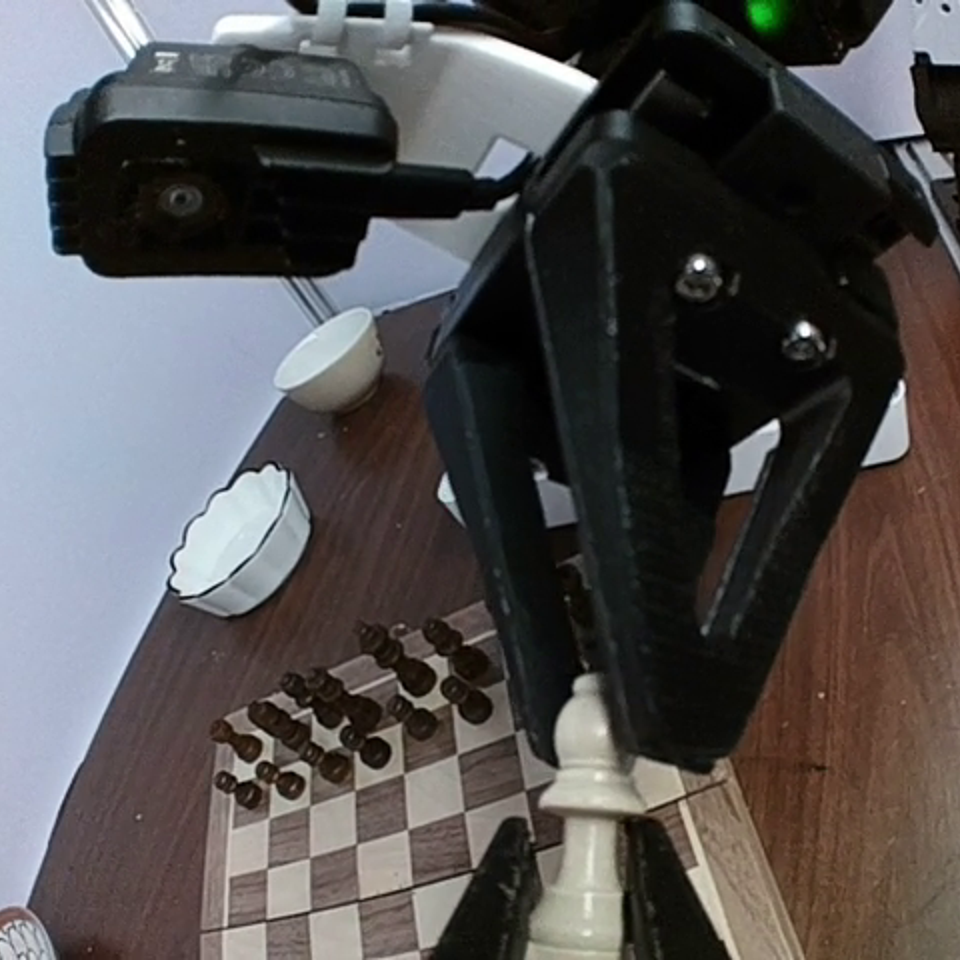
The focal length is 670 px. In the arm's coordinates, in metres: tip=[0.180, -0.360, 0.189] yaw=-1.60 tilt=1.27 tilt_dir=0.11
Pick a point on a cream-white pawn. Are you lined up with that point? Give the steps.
Cream-white pawn: at (577, 921)
Going straight down, the gripper lands at: (582, 848)
Gap right in the picture ~ 0.008 m
Gap up in the picture ~ -0.017 m
Picture right, in the arm's axes = (cos(yaw), sin(yaw)) = (cos(-1.60), sin(-1.60)) = (-0.029, -1.000)
Picture up, in the arm's axes = (-sin(yaw), cos(yaw)) = (1.000, -0.029)
Move = gap right * picture right + gap up * picture up = 0.008 * (-0.029, -1.000) + (-0.017) * (1.000, -0.029) = (-0.017, -0.008) m
New position = tip + move = (0.180, -0.360) + (-0.017, -0.008) = (0.163, -0.368) m
Length of the move = sqrt((-0.017)**2 + (-0.008)**2) = 0.019 m
Lined up (within 0.02 m)? 0.019 < 0.02, so yes
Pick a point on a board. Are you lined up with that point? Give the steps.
Board: at (349, 871)
Going straight down, the gripper lands at: (582, 848)
Gap right in the picture ~ -0.182 m
Gap up in the picture ~ 0.045 m (measured in the arm's xy plane; from this camera angle, the point appears below the landing spot)
Picture right, in the arm's axes = (cos(yaw), sin(yaw)) = (cos(-1.60), sin(-1.60)) = (-0.029, -1.000)
Picture up, in the arm's axes = (-sin(yaw), cos(yaw)) = (1.000, -0.029)
Move = gap right * picture right + gap up * picture up = -0.182 * (-0.029, -1.000) + 0.045 * (1.000, -0.029) = (0.050, 0.181) m
New position = tip + move = (0.180, -0.360) + (0.050, 0.181) = (0.230, -0.179) m
Length of the move = sqrt(0.050**2 + 0.181**2) = 0.188 m
Lined up (within 0.02 m)? 0.188 >= 0.02, so no
